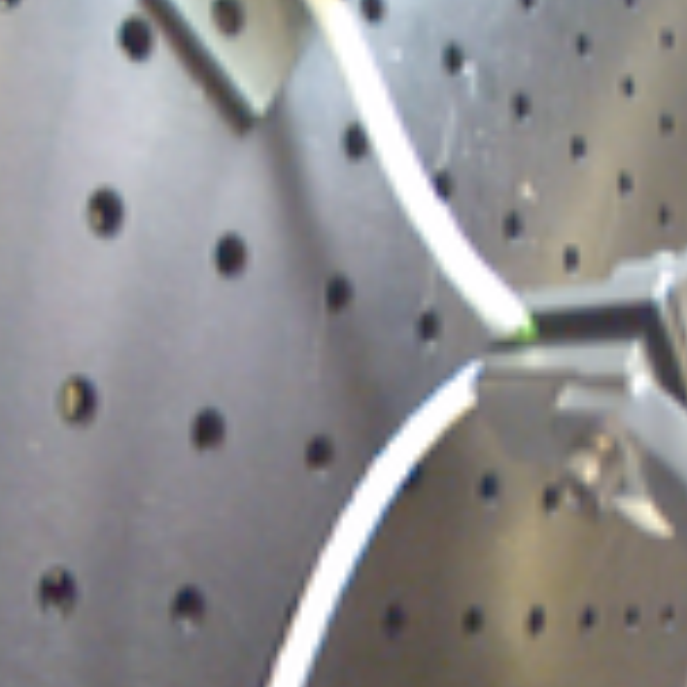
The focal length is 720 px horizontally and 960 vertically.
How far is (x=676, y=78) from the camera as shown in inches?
8.88

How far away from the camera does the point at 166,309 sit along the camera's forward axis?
0.12 metres

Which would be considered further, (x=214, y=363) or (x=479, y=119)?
(x=479, y=119)

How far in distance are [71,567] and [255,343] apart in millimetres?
45

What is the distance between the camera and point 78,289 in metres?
0.11

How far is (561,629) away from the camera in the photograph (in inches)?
7.26

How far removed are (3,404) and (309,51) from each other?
7.7cm

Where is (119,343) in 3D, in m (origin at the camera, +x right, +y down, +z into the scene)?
(-0.038, 0.000, 0.116)

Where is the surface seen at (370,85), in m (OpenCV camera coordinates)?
(0.005, -0.036, 0.129)

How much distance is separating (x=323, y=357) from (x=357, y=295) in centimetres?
1.2

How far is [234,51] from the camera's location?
125 millimetres

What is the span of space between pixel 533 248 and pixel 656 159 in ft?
0.23

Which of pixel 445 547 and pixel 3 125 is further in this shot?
pixel 445 547

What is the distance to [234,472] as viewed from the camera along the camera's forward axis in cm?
12.9

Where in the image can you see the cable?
(425, 221)

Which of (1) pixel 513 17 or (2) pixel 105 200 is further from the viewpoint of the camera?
(1) pixel 513 17

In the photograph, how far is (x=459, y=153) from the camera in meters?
0.16

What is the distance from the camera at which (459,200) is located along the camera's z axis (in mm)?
162
